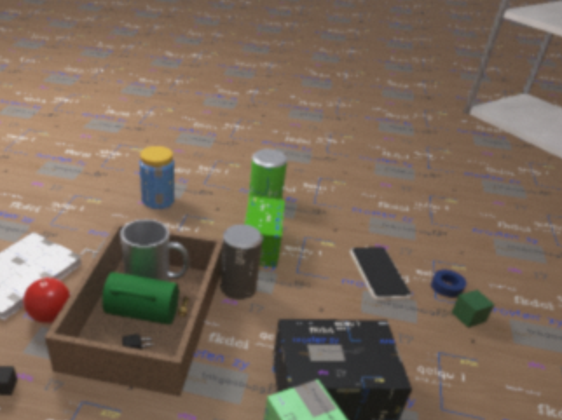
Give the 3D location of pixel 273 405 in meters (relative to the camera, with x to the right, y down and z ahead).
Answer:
(-0.007, 0.195, 0.539)

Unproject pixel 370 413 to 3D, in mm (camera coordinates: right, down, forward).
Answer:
(124, 281, 754)

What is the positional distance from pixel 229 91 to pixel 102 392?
118.3 cm

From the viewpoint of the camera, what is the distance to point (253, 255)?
3.008 feet

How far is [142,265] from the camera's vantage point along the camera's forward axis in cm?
90.0

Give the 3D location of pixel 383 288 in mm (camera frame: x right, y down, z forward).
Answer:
(184, 144, 1026)

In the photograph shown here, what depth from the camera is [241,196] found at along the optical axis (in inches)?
49.58

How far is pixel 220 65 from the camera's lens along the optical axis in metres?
1.944

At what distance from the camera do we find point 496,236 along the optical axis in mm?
1228

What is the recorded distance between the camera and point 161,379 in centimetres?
75.8

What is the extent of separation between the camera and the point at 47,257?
0.979 m

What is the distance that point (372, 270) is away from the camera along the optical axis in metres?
1.067

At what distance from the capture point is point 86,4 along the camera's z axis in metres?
2.426
